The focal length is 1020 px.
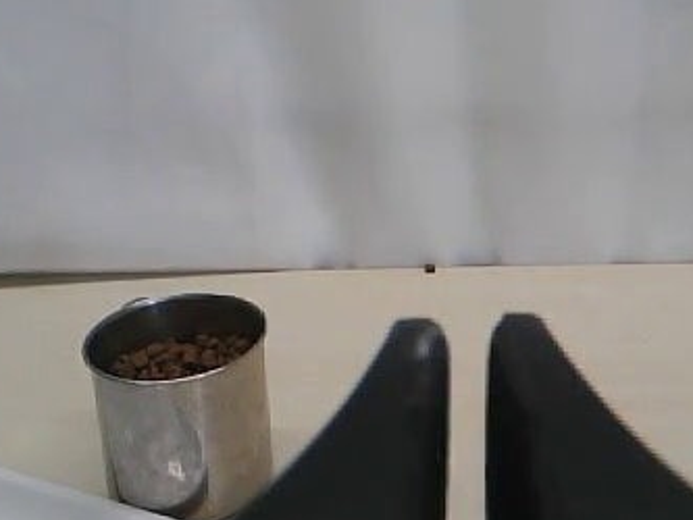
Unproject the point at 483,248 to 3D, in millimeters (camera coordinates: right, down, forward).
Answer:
(98, -8, 730)

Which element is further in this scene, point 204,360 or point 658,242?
point 658,242

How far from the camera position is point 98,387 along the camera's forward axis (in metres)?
0.469

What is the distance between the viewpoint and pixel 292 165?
2.340 ft

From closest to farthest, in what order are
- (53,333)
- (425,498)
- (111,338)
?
(425,498) < (111,338) < (53,333)

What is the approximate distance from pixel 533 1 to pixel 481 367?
0.241m

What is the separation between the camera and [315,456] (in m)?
0.086

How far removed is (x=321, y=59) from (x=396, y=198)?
0.112m

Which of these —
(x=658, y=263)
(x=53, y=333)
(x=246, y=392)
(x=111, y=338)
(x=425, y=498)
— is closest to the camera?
(x=425, y=498)

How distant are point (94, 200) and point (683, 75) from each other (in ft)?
1.346

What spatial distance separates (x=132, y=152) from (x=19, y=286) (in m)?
0.123

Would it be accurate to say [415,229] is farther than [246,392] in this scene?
Yes

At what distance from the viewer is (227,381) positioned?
0.461 metres

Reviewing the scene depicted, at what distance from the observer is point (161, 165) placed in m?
0.714

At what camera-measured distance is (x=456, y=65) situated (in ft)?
2.213

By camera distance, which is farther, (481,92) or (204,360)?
(481,92)

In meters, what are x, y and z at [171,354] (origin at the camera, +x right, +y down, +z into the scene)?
(-0.083, 0.045, 0.512)

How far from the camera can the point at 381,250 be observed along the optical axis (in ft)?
2.417

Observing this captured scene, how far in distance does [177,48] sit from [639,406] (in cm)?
37.1

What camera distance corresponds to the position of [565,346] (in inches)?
24.21

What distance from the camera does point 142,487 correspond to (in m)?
0.478

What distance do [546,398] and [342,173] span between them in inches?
24.56

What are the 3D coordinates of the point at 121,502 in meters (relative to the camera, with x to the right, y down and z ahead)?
(-0.102, 0.110, 0.498)
